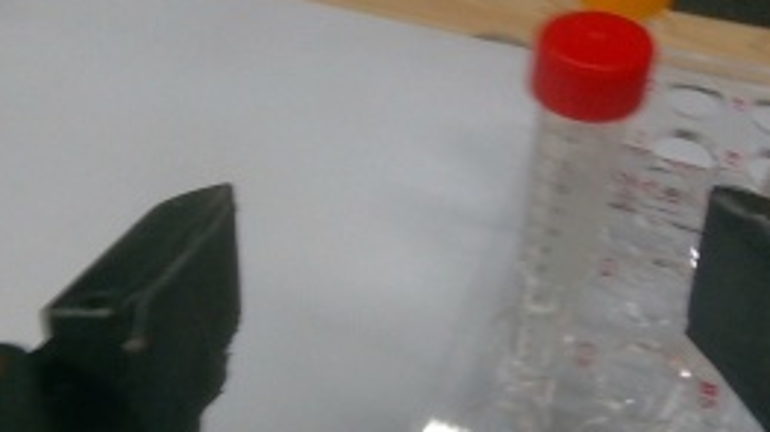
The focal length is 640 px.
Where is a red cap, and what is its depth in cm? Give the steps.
Pixel: (595, 48)
Endpoints: (535, 54), (644, 76)
Apparent span = sqrt((644 - 535)**2 + (76 - 54)**2) = 111 px
True span ~ 1.8 cm
Depth = focal length * true span / apparent span = 640 * 1.8 / 111 = 10.4 cm
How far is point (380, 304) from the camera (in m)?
0.225
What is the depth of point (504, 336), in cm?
21.3
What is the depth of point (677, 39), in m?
0.365
